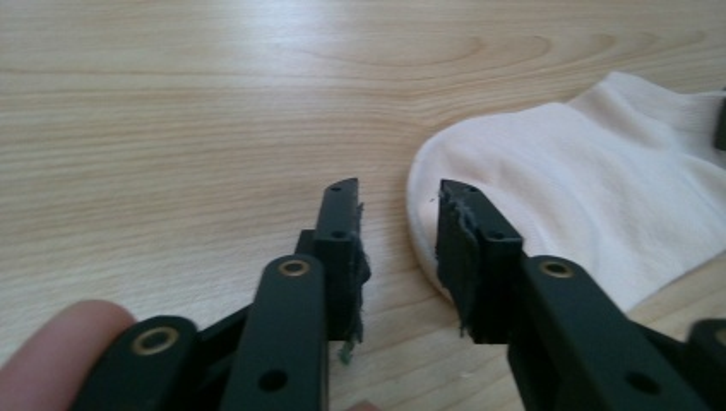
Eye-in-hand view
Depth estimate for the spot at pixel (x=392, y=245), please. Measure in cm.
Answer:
The camera is 11.6 centimeters from the spot at pixel (x=392, y=245).
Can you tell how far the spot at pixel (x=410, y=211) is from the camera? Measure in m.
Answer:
Approximately 0.119 meters.
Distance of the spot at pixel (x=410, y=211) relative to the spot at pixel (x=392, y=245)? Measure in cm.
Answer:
Roughly 1.2 centimeters.
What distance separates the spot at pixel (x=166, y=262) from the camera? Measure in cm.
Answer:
9.8 centimeters or so.
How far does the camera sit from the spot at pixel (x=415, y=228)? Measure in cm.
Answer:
About 11.7 centimeters.
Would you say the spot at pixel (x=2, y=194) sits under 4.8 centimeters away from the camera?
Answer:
No
